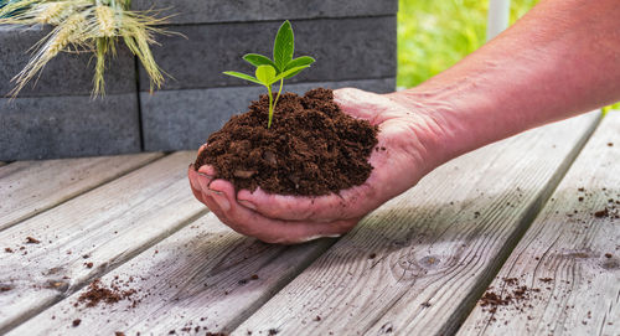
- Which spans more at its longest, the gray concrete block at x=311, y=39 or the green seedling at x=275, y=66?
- The gray concrete block.
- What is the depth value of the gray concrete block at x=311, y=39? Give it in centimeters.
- 91.6 cm.
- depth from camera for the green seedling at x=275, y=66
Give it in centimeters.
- 67.4 cm.
